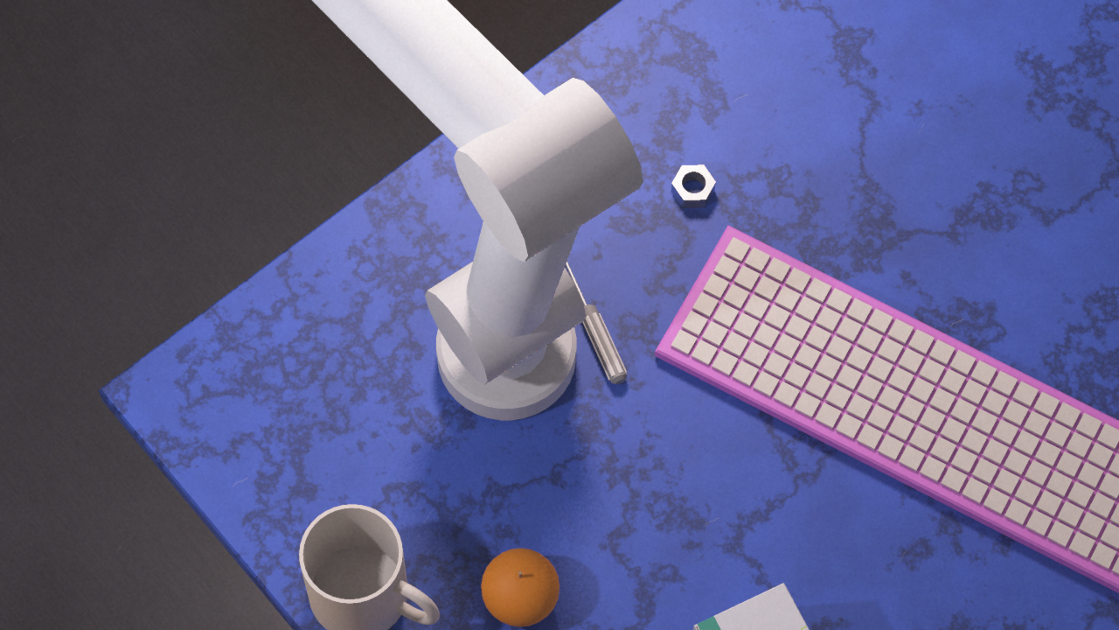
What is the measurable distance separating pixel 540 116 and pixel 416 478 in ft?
1.698

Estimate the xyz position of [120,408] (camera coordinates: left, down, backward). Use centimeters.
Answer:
(36.0, 7.6, -240.2)

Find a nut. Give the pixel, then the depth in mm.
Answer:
[693, 175], 2476 mm

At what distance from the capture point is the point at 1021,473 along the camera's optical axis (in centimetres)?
236.8

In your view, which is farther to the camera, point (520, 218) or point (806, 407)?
point (806, 407)

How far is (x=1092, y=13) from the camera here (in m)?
2.548

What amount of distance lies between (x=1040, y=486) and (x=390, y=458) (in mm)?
528

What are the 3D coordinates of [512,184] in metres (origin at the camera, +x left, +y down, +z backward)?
(0.031, -0.086, -1.925)

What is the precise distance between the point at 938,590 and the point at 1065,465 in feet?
0.480

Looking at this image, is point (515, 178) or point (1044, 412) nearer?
point (515, 178)

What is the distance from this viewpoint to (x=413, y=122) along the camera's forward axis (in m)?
3.367

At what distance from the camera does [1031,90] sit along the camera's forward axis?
8.264 ft

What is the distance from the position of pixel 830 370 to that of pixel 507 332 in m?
0.297

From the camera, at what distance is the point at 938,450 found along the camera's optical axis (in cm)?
237.5

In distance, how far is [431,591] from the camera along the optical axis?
2345mm

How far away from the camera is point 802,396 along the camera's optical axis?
2.392m

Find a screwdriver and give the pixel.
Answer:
(601, 339)

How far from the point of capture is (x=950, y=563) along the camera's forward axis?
2.357 meters

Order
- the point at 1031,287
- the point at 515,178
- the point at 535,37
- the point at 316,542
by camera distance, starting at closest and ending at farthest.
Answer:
the point at 515,178
the point at 316,542
the point at 1031,287
the point at 535,37
